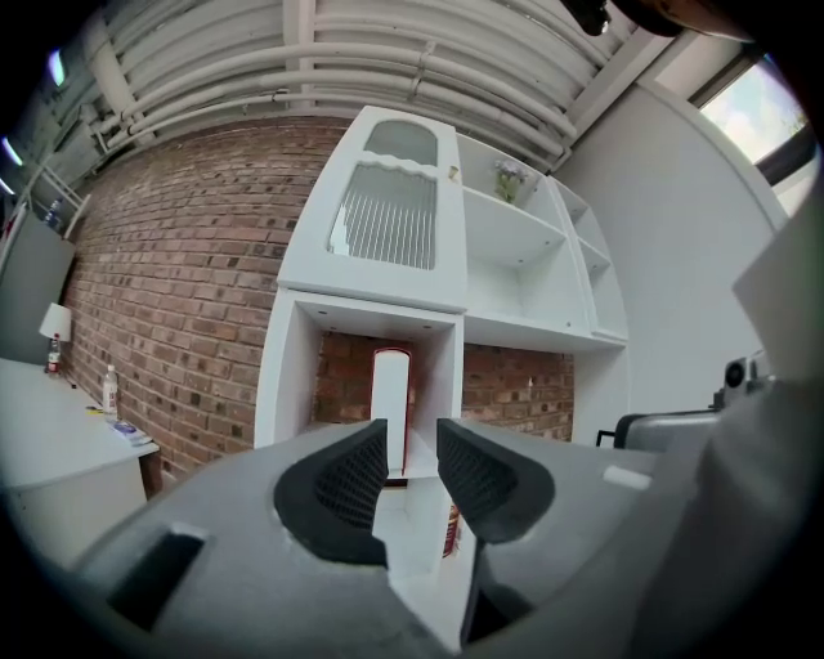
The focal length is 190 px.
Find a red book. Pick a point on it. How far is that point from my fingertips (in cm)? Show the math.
Where the fingertips would meet: at (425, 415), depth: about 11.0 cm
Red book: at (389, 404), depth: about 24.3 cm
Ahead = object depth - fingertip depth = 24.3 - 11.0 = 13.3 cm
Right of the fingertips: about -3.8 cm
Down from the fingertips: about 4.9 cm
Distance = sqrt(ahead^2 + right^2 + down^2) = sqrt(13.3^2 + (-3.8)^2 + 4.9^2) = 14.7 cm
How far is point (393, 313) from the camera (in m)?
0.30
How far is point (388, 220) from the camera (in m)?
0.32
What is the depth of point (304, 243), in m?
0.27
